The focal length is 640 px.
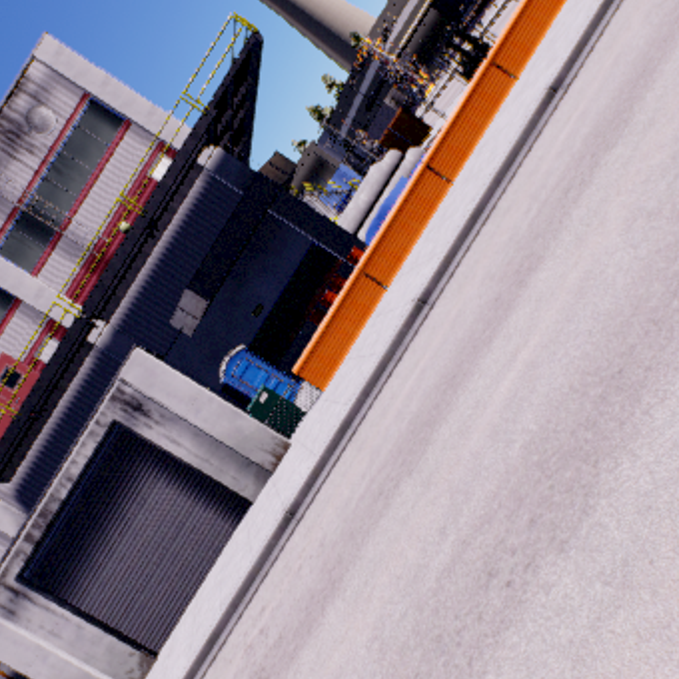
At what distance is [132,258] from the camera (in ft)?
78.0

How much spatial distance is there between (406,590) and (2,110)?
24781 millimetres

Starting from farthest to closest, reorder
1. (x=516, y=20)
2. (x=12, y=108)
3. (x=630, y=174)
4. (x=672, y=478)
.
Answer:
1. (x=12, y=108)
2. (x=516, y=20)
3. (x=630, y=174)
4. (x=672, y=478)

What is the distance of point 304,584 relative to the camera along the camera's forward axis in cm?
949

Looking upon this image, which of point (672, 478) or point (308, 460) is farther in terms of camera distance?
point (308, 460)

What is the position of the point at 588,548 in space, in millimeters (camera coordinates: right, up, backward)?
(1660, -1433, -4414)

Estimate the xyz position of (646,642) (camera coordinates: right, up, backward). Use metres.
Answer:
(1.65, -1.66, -3.51)

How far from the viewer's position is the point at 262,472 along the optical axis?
16.9 m

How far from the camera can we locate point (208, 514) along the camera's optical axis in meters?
16.9

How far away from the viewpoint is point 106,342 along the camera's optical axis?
23835 mm

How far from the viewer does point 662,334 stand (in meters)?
5.30

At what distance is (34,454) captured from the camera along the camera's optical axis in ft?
76.2

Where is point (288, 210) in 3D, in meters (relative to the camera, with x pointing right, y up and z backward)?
(-2.14, 4.89, -25.48)

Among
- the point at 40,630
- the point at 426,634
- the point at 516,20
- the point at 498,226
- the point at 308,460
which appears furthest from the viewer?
the point at 516,20

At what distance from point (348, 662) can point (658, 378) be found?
4.12 meters

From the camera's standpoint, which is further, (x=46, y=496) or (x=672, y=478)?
(x=46, y=496)

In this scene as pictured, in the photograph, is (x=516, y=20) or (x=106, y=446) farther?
(x=516, y=20)

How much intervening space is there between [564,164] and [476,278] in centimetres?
210

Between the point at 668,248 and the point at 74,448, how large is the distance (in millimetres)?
14523

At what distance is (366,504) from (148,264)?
59.2ft

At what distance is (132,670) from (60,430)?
10684 mm

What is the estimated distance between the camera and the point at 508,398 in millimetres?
7100

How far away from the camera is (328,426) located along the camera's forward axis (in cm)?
1379
